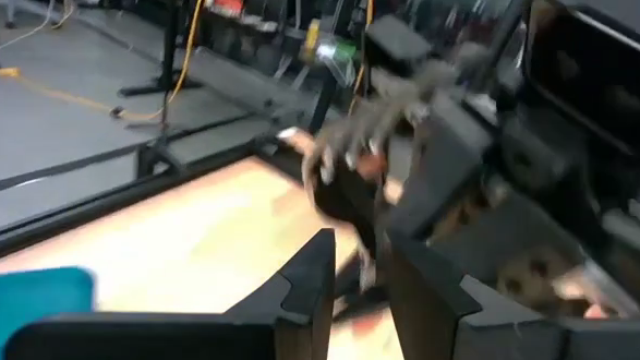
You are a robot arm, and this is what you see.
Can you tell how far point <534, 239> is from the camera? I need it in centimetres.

11.8 centimetres.

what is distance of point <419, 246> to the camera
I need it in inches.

3.6 inches.

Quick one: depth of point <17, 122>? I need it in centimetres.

198.7 centimetres.

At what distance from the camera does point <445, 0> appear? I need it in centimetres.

319.9 centimetres.

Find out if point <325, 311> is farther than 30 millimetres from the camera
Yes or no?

Yes.

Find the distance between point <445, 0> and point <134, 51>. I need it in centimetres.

300.8 centimetres.

